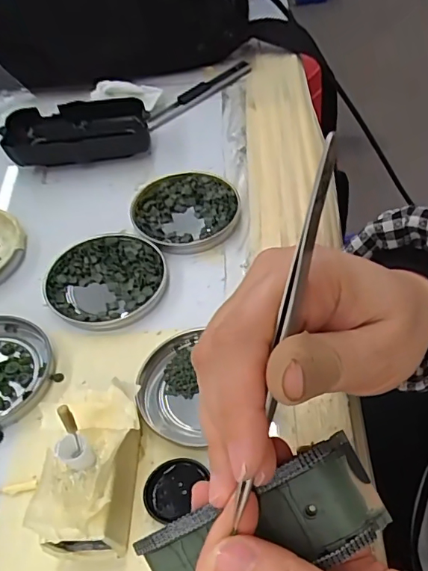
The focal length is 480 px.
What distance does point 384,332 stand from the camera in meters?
0.17

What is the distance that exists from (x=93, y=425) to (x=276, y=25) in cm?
44.3

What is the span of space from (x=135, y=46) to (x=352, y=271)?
0.44m

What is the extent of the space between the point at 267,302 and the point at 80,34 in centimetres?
46.3

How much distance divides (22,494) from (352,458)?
18.4 centimetres

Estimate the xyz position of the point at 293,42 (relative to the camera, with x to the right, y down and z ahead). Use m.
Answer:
(0.087, -0.230, 0.537)

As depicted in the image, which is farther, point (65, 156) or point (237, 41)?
point (237, 41)

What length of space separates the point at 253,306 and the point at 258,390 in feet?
0.09

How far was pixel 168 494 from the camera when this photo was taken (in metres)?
0.25

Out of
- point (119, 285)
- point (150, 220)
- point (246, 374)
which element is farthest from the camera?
point (150, 220)

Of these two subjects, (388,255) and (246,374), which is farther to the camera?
(388,255)

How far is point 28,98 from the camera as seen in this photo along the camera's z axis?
511 mm

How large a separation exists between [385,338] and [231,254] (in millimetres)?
205

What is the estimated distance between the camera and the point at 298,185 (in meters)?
0.40

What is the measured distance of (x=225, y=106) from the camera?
492 mm

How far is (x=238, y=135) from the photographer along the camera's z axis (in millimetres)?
456

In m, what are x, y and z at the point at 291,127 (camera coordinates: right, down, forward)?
(0.073, -0.131, 0.454)

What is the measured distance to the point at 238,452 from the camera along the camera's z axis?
142 millimetres

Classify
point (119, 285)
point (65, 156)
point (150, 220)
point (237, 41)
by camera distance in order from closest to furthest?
point (119, 285) < point (150, 220) < point (65, 156) < point (237, 41)

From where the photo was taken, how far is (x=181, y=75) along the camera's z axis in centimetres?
52.5

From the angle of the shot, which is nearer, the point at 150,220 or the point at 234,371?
the point at 234,371

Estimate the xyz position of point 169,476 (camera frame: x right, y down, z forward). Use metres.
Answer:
(-0.024, 0.105, 0.252)

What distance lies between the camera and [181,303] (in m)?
0.34
